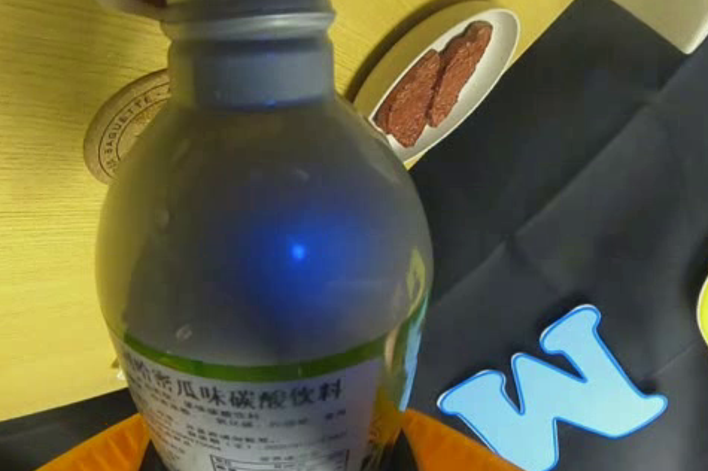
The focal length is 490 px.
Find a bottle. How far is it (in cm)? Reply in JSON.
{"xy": [264, 248], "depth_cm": 7.0}
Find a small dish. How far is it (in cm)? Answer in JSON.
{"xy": [424, 39], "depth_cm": 35.3}
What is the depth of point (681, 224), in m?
0.515
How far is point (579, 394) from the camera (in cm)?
60.6
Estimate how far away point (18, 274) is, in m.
0.338
